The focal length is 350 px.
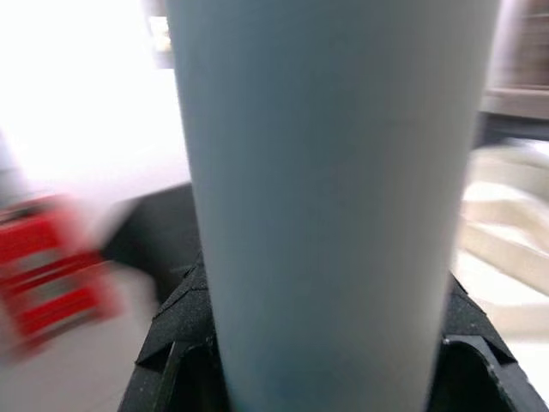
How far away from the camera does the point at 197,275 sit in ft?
0.253

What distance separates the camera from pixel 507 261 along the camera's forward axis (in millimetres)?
259

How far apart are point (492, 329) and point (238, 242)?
50 millimetres

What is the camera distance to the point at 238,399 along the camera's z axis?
6.3 centimetres

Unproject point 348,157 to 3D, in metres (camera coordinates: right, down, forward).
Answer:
(0.010, -0.006, 0.049)

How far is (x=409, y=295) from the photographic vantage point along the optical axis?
0.198ft

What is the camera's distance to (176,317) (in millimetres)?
66

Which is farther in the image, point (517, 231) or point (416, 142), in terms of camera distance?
point (517, 231)

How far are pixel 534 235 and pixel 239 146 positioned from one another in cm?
32.4

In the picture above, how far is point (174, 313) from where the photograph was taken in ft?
0.219

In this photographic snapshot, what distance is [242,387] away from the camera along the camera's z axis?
0.202 ft

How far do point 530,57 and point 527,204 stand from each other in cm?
77.8

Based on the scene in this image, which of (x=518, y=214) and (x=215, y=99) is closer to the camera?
(x=215, y=99)

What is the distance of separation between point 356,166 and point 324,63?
0.015 metres

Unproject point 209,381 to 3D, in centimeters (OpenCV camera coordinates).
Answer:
(-1.2, 3.2, 6.1)

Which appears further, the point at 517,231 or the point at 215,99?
the point at 517,231

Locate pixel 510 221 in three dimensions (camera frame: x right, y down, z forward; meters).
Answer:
(0.210, 0.016, 0.308)

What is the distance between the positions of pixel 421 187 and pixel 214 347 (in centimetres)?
4.4

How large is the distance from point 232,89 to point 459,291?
6.1cm

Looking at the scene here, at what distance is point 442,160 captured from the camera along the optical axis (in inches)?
2.07

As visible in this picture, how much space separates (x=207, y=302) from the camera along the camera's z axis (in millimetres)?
68
